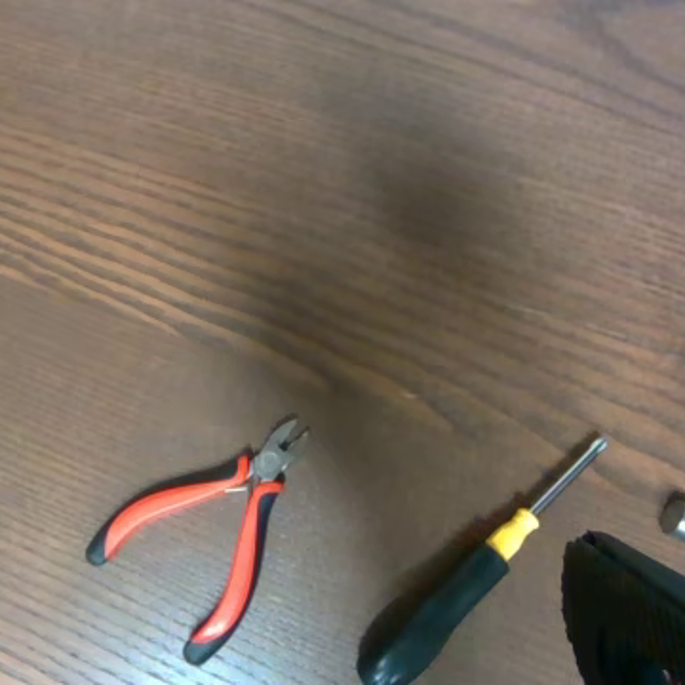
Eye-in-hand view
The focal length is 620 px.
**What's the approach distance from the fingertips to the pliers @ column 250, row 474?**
Projected onto the approach axis, the distance from the fingertips to the pliers @ column 250, row 474 comes to 15 cm.

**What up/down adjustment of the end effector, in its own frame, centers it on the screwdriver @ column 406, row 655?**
In the gripper's own frame, the vertical correction needed to align with the screwdriver @ column 406, row 655 is 15 cm down.

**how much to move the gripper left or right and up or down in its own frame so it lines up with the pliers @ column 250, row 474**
In the gripper frame, pointing the fingers straight at the pliers @ column 250, row 474 calls for a shift of 1 cm left and 10 cm down.

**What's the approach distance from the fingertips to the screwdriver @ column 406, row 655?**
Projected onto the approach axis, the distance from the fingertips to the screwdriver @ column 406, row 655 comes to 10 cm.

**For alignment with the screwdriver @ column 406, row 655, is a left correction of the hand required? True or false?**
false

